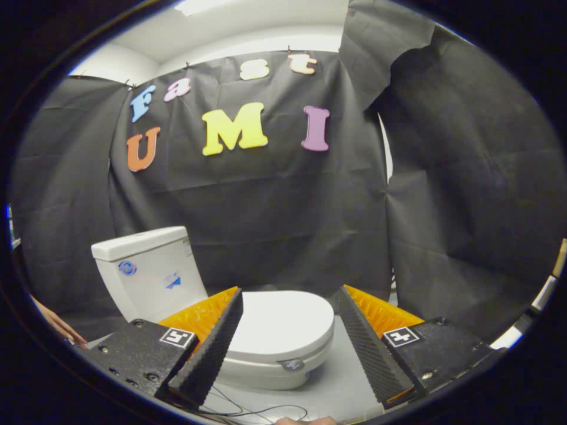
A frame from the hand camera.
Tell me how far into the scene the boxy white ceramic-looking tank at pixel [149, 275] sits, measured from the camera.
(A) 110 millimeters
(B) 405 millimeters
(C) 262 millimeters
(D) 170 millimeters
B
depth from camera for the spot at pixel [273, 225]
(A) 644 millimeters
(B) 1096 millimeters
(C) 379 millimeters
B
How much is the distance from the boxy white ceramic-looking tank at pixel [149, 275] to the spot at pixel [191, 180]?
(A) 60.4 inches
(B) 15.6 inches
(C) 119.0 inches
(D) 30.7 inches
D
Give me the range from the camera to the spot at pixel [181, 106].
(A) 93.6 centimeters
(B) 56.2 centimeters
A
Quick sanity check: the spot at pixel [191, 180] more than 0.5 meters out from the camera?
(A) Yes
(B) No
A
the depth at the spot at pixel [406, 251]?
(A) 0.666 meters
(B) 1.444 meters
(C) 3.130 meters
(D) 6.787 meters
A
